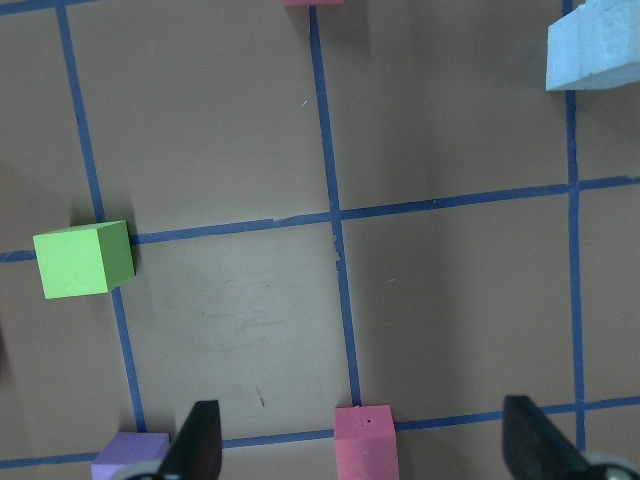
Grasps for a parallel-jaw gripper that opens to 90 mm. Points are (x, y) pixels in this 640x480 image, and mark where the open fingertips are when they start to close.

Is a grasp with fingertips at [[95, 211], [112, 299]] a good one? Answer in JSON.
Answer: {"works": true}

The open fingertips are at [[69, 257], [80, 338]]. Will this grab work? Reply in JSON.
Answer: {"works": false, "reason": "finger_hits_object"}

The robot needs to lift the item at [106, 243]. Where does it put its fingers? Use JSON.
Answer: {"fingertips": [[73, 220], [108, 294]]}

